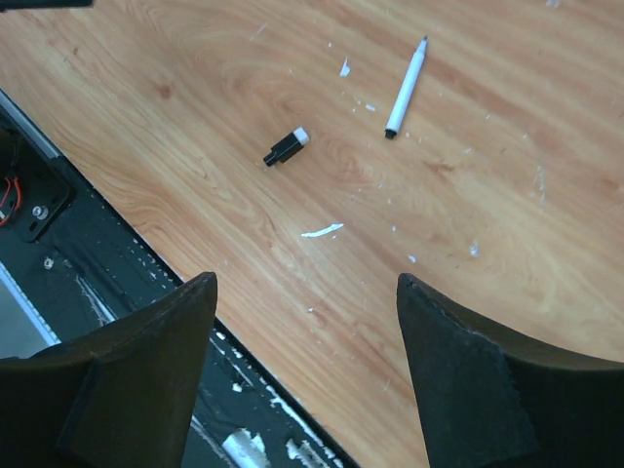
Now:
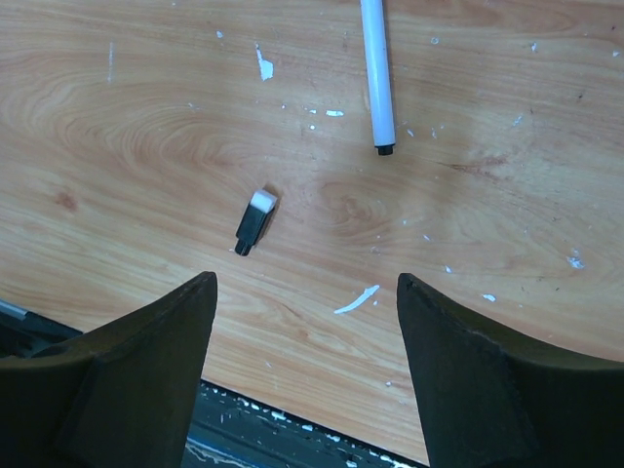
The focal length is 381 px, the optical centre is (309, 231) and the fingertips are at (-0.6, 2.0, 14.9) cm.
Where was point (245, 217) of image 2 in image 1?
[283, 140]
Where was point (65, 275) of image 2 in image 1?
[119, 138]
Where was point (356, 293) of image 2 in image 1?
[324, 225]
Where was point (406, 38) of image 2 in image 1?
[426, 87]
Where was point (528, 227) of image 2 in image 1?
[453, 217]
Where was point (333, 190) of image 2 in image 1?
[346, 150]
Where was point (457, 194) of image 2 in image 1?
[419, 180]
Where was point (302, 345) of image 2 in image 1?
[262, 254]
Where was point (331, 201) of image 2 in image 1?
[342, 156]
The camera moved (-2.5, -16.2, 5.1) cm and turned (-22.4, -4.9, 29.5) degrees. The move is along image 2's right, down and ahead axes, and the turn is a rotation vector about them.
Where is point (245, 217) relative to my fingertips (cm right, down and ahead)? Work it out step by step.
Same point in image 1: (283, 140)
Lens distortion: small
Corrected for the turn = (283, 140) rotated by (22.4, 4.9, -29.5) degrees = (222, -12)
Disparity in y = -12 - 217 = -229 px
Pixels from centre = -12 - 231 = -243 px
Depth = (focal length * move down - pixels from centre * move ahead) / disparity = (381 * (-16.2) - (-243) * 5.1) / (-229) = (-6172.2 - (-1239.3)) / (-229) = -4932.9 / (-229) = 21.5 cm
Right of the camera = (x - centre x) * depth / focal length = (245 - 309) * 21.5 / 381 = -3.6 cm
Down from the camera = (y - centre y) * depth / focal length = (217 - 231) * 21.5 / 381 = -0.8 cm
From the fingertips = (right, down, depth) - fingertips = (-3.6, -0.8, 21.5) - (-0.6, 2.0, 14.9) = (-3.0, -2.8, 6.6) cm
Is that point where the fingertips would close? no
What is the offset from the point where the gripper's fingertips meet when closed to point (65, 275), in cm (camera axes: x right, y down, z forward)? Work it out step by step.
Same point in image 1: (119, 138)
Lens distortion: small
Corrected for the turn = (119, 138) rotated by (22.4, 4.9, -29.5) degrees = (74, 88)
Disparity in y = 88 - 275 = -187 px
Pixels from centre = 88 - 231 = -143 px
Depth = (focal length * move down - pixels from centre * move ahead) / disparity = (381 * (-16.2) - (-143) * 5.1) / (-187) = (-6172.2 - (-729.3)) / (-187) = -5442.9 / (-187) = 29.1 cm
Right of the camera: about -18.9 cm
Down from the camera: about 3.4 cm
From the fingertips = (right, down, depth) - fingertips = (-18.9, 3.4, 29.1) - (-0.6, 2.0, 14.9) = (-18.3, 1.4, 14.2) cm
Is that point where the fingertips would close? no
